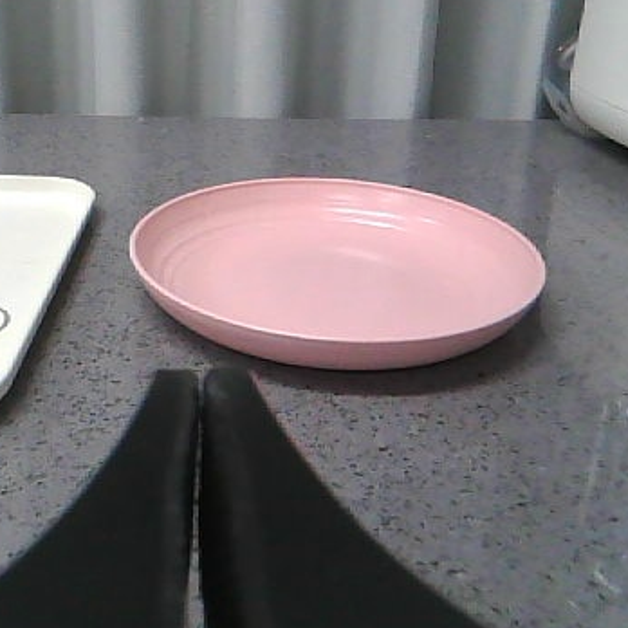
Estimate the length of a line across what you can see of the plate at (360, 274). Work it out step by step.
True size ≈ 18.5 cm
Edge pixels: (135, 265), (544, 282)
Size in the image = √((544 - 135)² + (282 - 265)²) = 409 px
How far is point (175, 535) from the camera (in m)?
0.078
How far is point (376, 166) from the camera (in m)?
0.640
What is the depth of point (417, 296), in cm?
42.5
